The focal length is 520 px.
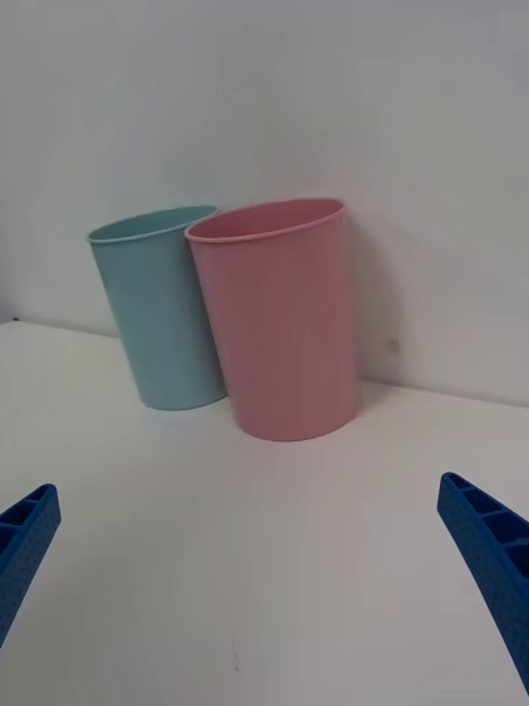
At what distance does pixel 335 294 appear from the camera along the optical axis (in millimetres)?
500

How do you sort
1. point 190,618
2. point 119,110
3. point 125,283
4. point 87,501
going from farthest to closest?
point 119,110 > point 125,283 > point 87,501 > point 190,618

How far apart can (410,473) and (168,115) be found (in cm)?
50.5

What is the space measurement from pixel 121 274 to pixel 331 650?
0.419 metres

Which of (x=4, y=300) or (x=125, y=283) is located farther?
(x=4, y=300)

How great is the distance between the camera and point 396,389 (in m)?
0.619

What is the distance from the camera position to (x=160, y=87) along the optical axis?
622 millimetres

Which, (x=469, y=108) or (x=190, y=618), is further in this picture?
(x=469, y=108)

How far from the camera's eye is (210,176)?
640mm

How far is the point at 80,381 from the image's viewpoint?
0.773 metres

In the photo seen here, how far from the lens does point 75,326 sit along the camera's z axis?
0.971 m

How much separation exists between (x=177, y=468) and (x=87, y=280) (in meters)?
0.479

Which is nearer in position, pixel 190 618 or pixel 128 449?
pixel 190 618

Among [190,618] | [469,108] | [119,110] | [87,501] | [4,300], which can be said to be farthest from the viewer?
[4,300]

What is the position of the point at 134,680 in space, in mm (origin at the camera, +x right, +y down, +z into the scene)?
(-85, 215, 333)

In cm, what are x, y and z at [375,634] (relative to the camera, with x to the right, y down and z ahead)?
(7.2, 18.3, 33.5)

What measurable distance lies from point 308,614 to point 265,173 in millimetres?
458

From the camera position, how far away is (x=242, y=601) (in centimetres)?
37.6

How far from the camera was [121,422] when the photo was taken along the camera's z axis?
2.101 ft

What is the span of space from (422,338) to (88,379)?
0.486 m

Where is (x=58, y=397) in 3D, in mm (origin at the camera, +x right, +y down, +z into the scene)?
(-297, 64, 730)

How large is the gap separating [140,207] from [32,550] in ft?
2.174

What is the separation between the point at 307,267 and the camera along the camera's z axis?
46.7 cm
